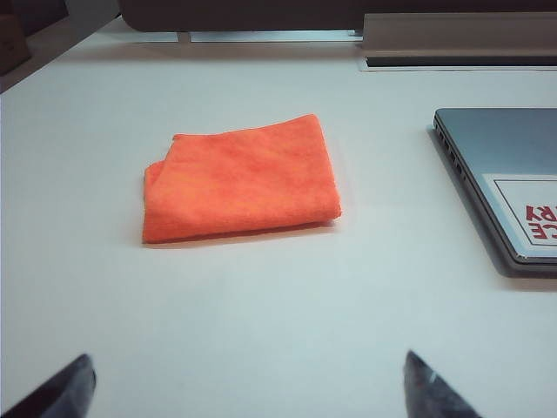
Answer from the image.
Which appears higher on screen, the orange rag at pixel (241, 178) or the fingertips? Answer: the orange rag at pixel (241, 178)
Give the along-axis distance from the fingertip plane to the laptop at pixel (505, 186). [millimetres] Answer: 223
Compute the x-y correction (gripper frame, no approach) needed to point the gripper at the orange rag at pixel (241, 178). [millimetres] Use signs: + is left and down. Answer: [33, 66]
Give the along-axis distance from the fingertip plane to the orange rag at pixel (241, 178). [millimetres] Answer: 255
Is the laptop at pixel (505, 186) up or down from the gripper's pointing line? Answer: down
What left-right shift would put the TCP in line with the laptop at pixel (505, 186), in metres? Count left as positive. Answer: -0.182
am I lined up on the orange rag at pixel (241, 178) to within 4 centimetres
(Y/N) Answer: N
